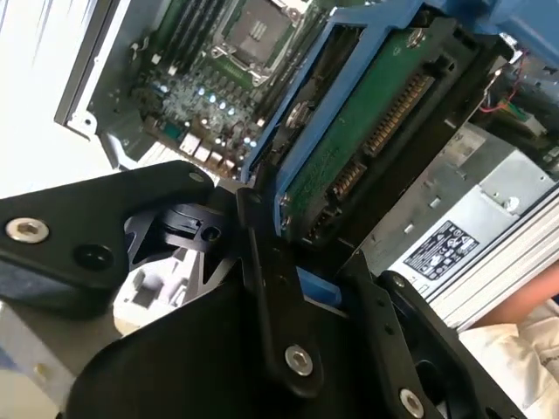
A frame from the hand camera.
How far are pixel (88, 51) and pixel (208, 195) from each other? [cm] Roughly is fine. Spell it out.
Twenty-three centimetres.
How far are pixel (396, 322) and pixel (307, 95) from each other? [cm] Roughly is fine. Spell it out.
Eleven centimetres.
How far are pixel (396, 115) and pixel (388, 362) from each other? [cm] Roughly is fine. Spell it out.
Six centimetres.
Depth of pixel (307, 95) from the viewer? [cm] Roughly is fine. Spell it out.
Sixteen centimetres.
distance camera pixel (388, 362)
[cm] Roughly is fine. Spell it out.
Eight centimetres.
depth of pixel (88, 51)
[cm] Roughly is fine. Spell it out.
Twenty-seven centimetres.
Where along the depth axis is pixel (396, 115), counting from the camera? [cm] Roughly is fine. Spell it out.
Ten centimetres.
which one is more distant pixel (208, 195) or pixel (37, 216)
Pixel (208, 195).
